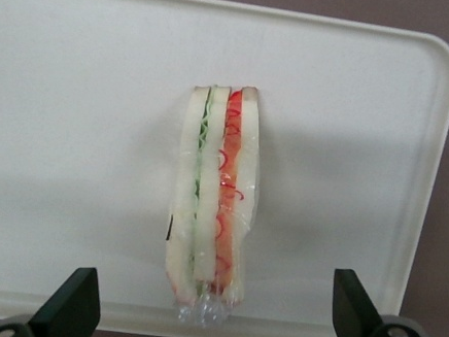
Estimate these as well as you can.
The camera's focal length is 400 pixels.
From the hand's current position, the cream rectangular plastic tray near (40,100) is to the left.
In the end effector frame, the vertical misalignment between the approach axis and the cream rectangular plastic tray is 2.5 inches up.
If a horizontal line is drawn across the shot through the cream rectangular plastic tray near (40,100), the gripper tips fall below it.
